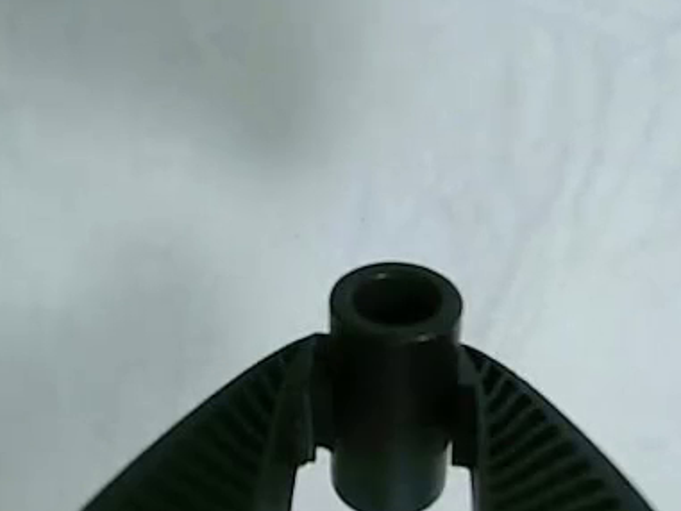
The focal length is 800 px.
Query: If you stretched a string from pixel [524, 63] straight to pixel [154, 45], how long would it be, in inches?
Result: My estimate is 3.0 in.
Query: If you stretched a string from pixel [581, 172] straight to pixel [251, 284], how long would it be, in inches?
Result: My estimate is 3.0 in.
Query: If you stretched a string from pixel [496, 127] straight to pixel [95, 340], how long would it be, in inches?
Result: My estimate is 3.9 in.
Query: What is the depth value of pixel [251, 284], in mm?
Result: The camera is 181 mm from pixel [251, 284].
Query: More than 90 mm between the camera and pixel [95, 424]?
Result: yes
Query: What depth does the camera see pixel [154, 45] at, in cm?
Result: 16.6 cm.
